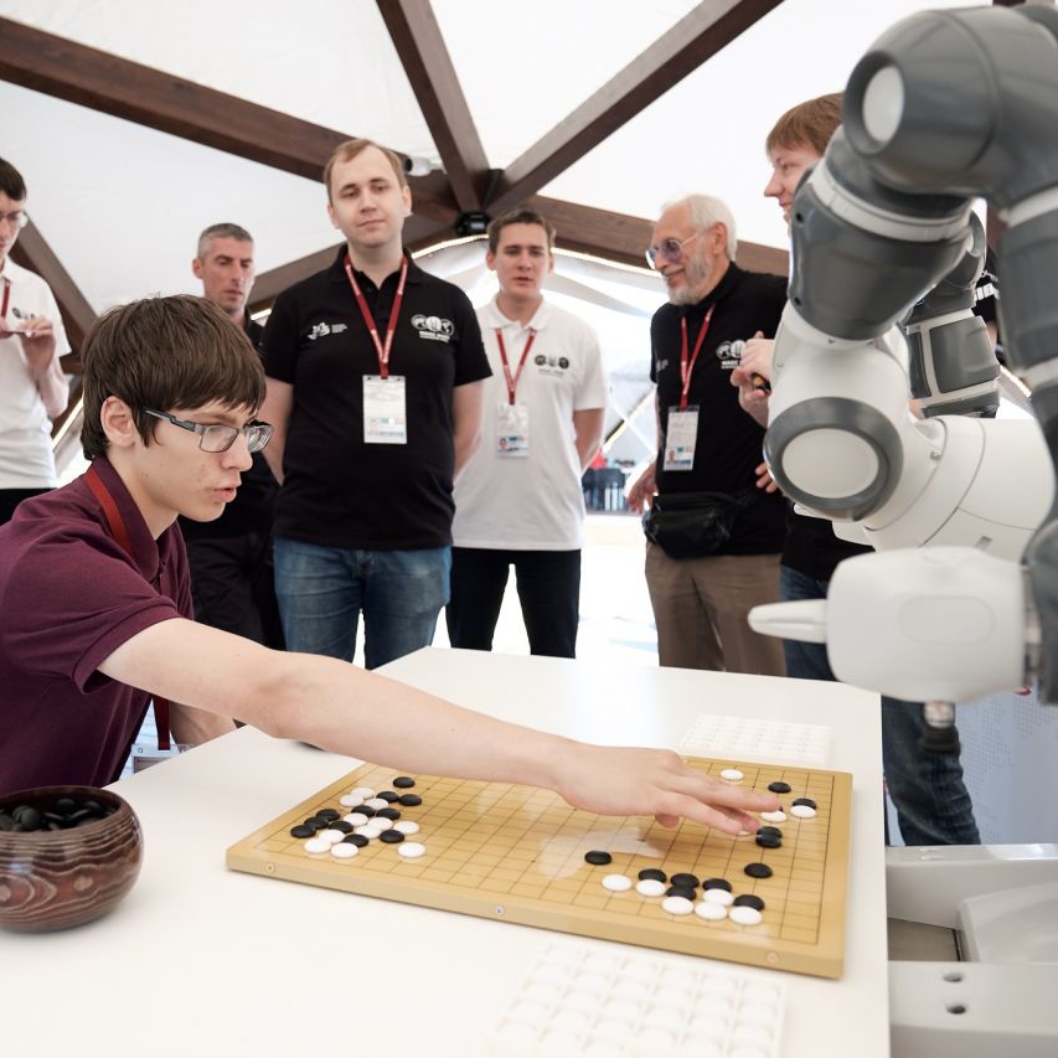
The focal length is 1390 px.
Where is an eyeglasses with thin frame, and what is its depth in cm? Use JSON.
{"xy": [221, 433], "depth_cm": 153.2}
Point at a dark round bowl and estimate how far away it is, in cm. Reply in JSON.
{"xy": [47, 863], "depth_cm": 109.4}
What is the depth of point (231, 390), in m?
1.545
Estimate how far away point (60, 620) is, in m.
1.331
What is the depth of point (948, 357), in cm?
125.5
